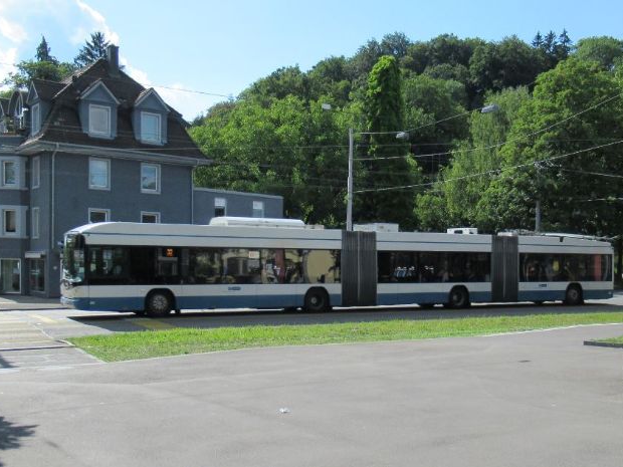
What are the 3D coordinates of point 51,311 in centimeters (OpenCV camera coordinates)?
(-1032, 311, 2846)

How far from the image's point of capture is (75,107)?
40314 millimetres

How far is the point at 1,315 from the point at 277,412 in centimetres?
2060

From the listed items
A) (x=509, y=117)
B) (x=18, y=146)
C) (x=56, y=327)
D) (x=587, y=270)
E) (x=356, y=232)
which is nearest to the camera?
(x=56, y=327)

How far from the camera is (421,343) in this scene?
1473cm

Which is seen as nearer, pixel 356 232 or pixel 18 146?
pixel 356 232

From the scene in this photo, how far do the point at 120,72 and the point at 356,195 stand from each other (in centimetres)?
2082

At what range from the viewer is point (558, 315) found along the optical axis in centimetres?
2394

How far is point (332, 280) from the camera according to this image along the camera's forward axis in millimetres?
26881

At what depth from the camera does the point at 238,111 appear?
6122 centimetres

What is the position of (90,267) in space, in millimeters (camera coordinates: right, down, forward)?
(-6955, 1078, 22570)

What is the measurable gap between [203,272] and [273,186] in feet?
99.2

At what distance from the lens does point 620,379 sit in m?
10.4

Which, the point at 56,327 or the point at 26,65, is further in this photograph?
the point at 26,65

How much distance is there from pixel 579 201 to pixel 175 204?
27.3m

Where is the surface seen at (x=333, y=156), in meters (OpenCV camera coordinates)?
(1.72, -6.14, 56.42)

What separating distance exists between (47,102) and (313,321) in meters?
24.8

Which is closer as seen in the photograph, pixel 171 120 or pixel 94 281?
pixel 94 281

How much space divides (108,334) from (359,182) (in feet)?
131

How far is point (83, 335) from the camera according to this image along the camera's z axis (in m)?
17.7

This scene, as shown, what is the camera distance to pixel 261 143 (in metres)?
55.4

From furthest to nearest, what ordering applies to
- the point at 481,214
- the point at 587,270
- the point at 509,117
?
1. the point at 509,117
2. the point at 481,214
3. the point at 587,270

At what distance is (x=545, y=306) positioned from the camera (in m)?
31.7
